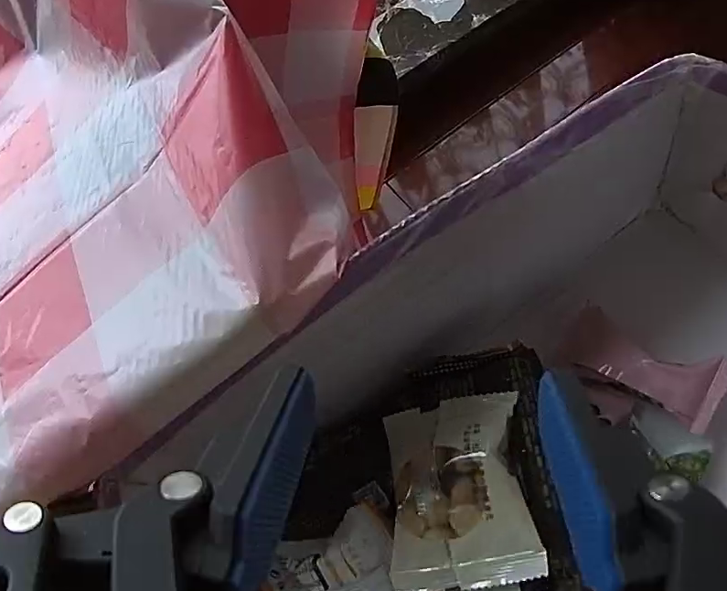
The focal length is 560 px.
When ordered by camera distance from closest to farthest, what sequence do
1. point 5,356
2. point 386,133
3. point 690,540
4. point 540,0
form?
point 690,540
point 5,356
point 386,133
point 540,0

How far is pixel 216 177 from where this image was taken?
182mm

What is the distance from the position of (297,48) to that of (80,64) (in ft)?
0.564

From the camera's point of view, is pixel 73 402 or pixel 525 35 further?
pixel 525 35

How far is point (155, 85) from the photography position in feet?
0.703

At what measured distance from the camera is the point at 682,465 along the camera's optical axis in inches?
8.41

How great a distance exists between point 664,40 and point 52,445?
116.4 centimetres

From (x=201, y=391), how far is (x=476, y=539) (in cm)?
12.1

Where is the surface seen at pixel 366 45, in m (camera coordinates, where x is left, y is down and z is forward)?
(0.001, -0.195, 0.412)

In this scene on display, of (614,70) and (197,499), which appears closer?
(197,499)

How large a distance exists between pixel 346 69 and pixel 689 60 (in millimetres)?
283

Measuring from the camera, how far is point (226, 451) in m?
0.095

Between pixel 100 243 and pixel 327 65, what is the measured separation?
0.854 ft

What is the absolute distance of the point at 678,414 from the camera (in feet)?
0.734

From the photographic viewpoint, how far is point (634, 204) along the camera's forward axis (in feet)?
0.868

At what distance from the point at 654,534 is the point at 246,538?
6.0 cm

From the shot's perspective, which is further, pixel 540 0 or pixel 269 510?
pixel 540 0

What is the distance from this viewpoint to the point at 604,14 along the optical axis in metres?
0.966

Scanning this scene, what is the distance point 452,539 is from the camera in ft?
0.694

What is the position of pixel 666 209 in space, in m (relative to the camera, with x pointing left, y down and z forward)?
(-0.165, -0.045, 0.274)

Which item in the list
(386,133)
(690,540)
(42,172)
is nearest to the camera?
(690,540)

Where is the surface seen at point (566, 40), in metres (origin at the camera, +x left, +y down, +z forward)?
(-0.393, -0.498, 0.974)

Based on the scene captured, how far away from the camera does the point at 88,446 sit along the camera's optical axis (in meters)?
0.172
